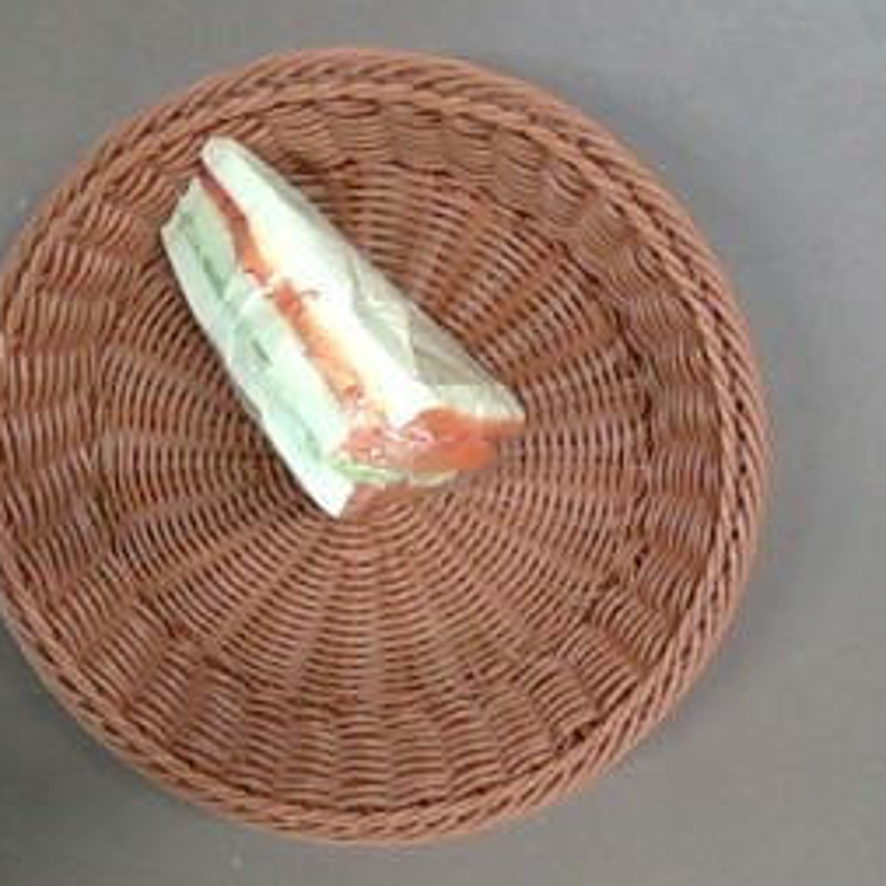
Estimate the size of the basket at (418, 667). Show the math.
True size ≈ 29.1 cm
Edge pixels: (83, 167), (647, 731)
Size in the image = sqrt((647 - 83)^2 + (731 - 167)^2) = 798 px
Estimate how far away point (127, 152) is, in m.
0.47
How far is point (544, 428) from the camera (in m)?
0.53
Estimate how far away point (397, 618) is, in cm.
55.2
